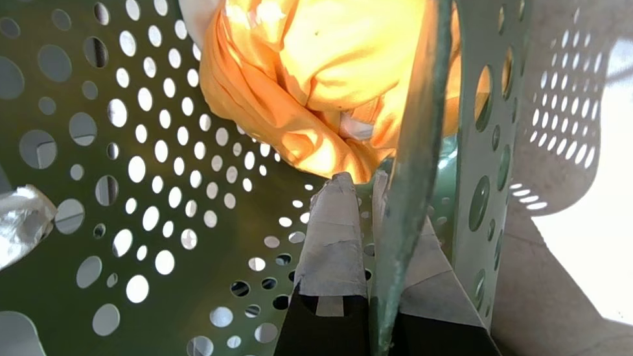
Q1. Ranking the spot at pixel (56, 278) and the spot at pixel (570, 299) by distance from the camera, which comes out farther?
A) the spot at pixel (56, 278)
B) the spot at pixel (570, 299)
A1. B

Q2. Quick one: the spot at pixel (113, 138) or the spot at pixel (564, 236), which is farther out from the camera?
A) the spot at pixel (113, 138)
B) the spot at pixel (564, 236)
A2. B

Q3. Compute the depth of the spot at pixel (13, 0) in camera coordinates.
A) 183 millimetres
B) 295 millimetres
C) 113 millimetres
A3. A

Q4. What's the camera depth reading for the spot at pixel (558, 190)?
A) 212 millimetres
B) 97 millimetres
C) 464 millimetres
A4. C

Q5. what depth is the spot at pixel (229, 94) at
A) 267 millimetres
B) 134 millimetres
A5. A

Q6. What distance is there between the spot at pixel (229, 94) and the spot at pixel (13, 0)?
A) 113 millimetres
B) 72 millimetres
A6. A

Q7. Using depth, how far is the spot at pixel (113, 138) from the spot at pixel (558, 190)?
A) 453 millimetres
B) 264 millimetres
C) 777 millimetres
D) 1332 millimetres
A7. A

